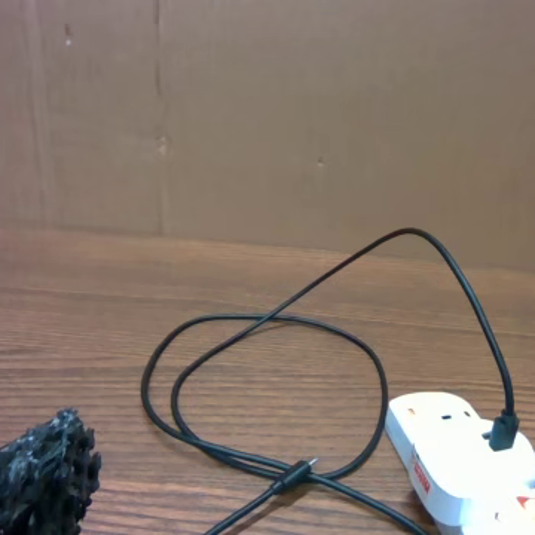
- the black plug at pixel (506, 422) horizontal side vs hand: right
- the black plug at pixel (506, 422) distance along gripper axis: 13.5 centimetres
